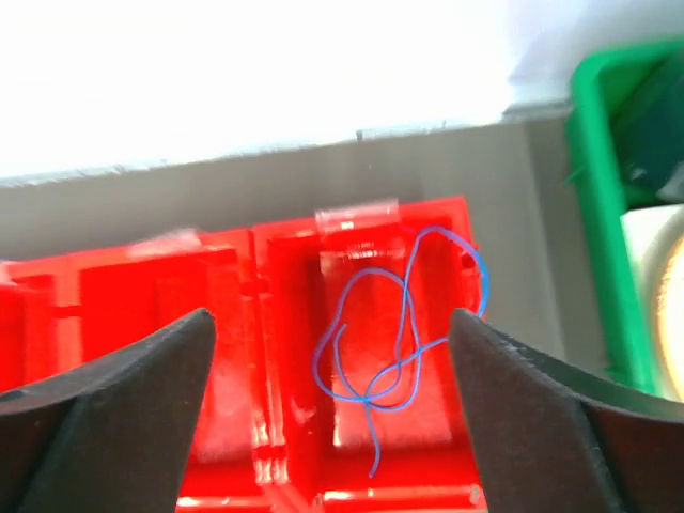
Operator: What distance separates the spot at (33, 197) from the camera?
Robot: Roughly 36.3 cm.
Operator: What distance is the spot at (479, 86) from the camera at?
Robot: About 32.0 cm.
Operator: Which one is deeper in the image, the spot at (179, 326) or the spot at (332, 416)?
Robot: That's the spot at (332, 416).
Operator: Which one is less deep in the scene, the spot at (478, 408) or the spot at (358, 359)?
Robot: The spot at (478, 408) is in front.
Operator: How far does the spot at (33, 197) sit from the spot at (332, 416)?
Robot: Around 31.9 cm, point to point.
